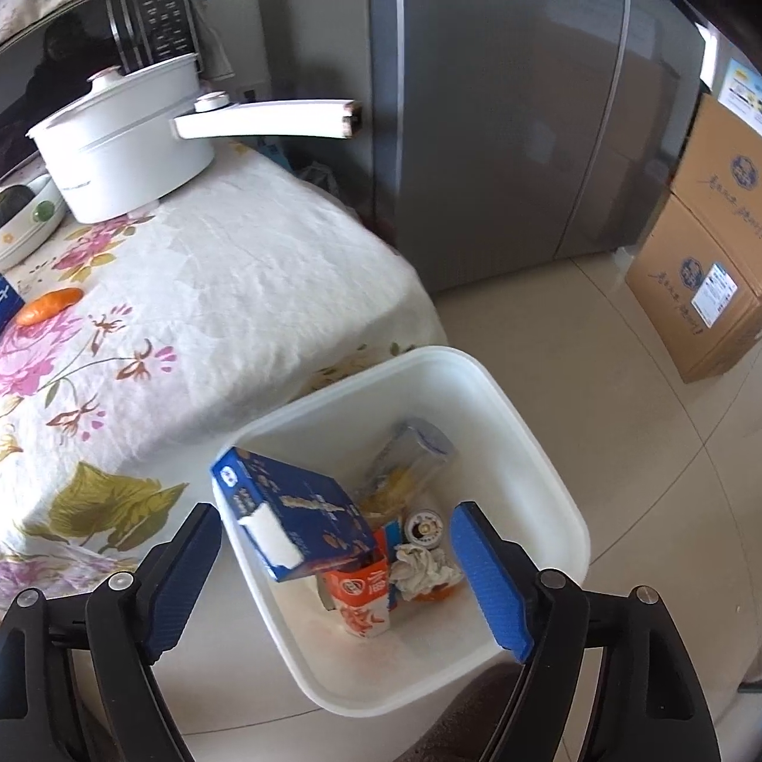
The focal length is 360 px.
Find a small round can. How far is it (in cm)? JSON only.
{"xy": [426, 528], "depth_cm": 38.7}
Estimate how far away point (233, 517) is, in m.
0.229
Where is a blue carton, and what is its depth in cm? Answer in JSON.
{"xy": [300, 516], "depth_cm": 23.1}
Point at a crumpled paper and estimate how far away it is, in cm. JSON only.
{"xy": [420, 572], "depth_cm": 36.7}
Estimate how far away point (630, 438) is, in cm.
49.3
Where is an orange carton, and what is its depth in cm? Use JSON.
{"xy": [361, 592], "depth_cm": 32.2}
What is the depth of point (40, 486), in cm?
19.0
